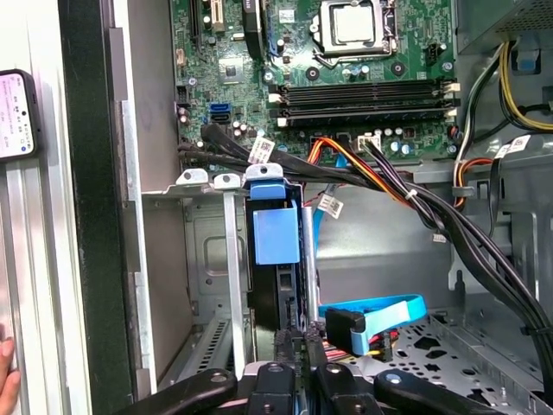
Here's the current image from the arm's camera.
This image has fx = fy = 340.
[INFO] which nearer pixel 120,339 or pixel 397,70: Pixel 120,339
[INFO] depth of pixel 25,309: 12.8 in
[INFO] pixel 215,76 observed depth: 11.7 in
[INFO] pixel 522,385 depth: 7.7 in
[INFO] lens-to-pixel 432,320 distance: 12.2 in
[INFO] depth at pixel 472,169: 10.8 in
